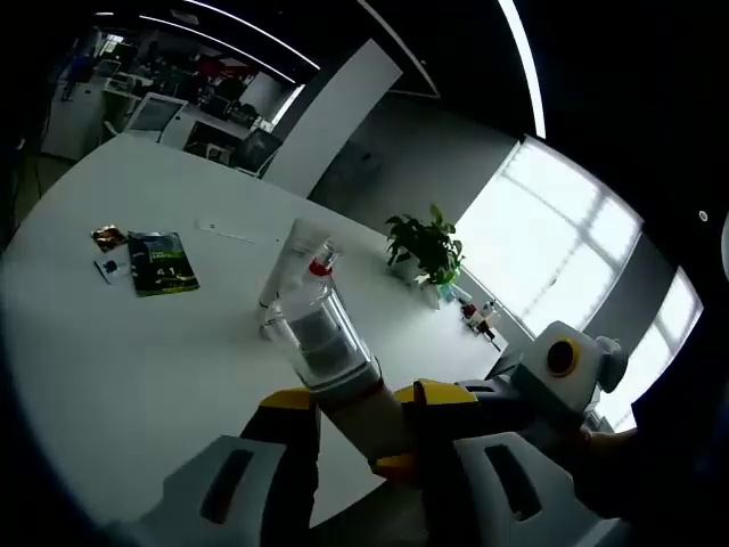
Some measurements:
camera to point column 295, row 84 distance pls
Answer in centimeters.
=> 422.7
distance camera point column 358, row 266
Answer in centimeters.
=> 88.2
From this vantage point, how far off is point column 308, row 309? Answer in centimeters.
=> 7.3
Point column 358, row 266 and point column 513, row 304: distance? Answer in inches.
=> 75.3
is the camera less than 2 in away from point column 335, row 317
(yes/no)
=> no
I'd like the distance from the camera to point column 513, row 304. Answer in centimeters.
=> 206.7
